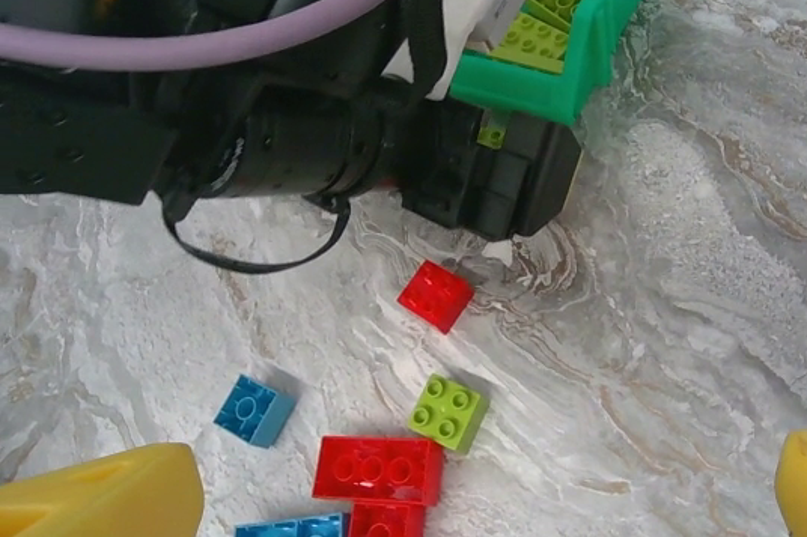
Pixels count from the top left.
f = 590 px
Input: From the tips of the fingers, how far is it to the small blue brick at [255, 414]? Reply in plain English.
Output: 289 millimeters.
Input: Gripper needs to go left or right to reach the small lime brick at [447, 415]? Reply in plain English.
Output: Easy: left.
Input: Would the gripper still be short of the small lime brick at [447, 415] after advancing 100 millimeters in the direction it points? True or false?
Output: True.
